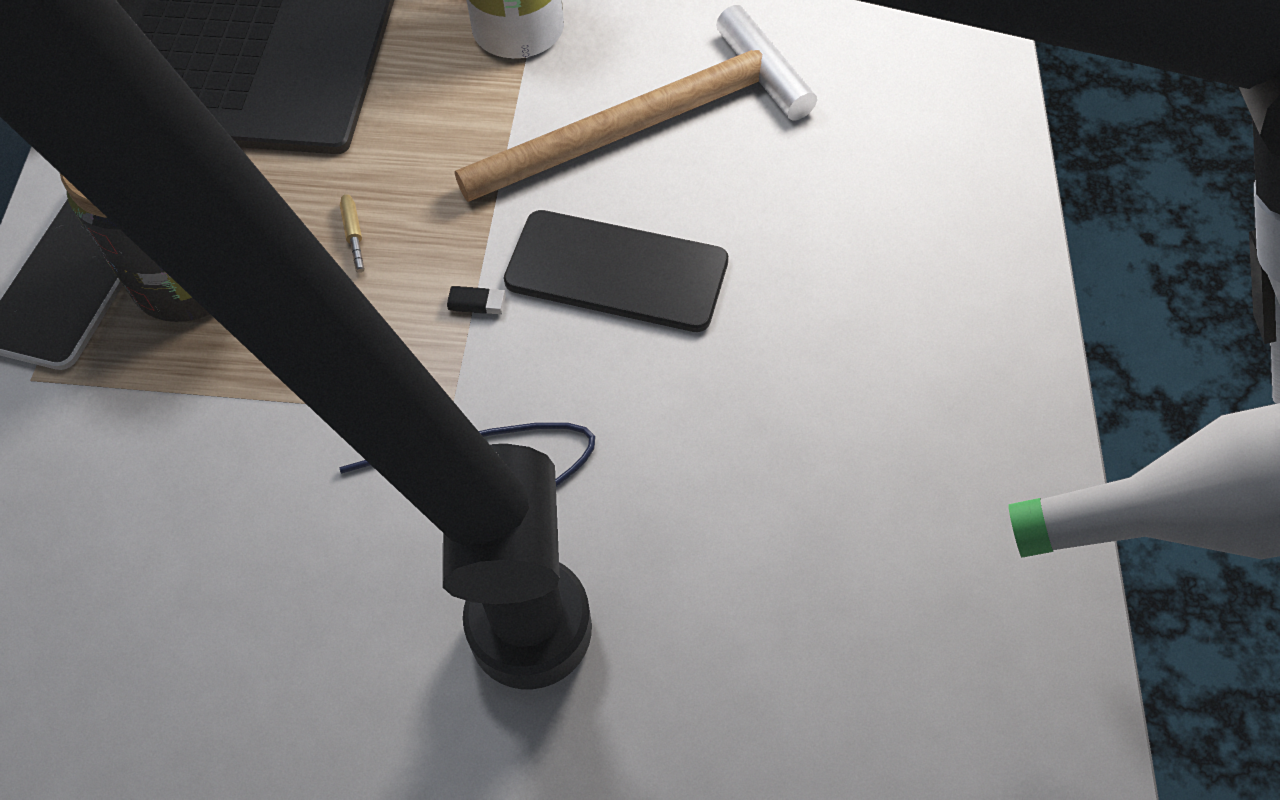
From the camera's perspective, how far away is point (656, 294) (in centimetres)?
84.7

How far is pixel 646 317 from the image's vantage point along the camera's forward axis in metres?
0.84

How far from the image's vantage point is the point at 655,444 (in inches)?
31.34

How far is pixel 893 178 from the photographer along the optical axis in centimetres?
90.6

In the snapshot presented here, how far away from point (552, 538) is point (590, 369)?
25.9 cm

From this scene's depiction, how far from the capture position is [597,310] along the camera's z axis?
848mm

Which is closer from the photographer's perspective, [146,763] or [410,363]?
[410,363]

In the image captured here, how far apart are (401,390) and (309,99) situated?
560mm

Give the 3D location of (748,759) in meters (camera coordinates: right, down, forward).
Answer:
(0.062, 0.206, 0.692)

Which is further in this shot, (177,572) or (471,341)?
(471,341)

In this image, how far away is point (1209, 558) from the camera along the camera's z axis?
5.468ft

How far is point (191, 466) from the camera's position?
2.608 ft

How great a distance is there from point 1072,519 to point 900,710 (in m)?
0.15

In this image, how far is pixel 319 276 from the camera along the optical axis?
0.40m

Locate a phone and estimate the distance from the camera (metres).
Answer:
(57, 296), 0.856 metres

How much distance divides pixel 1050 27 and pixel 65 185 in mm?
625

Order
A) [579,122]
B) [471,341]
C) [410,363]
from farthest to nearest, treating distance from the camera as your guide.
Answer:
[579,122]
[471,341]
[410,363]

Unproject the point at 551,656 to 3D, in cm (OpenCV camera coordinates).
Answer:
(-5.1, 14.7, 68.9)
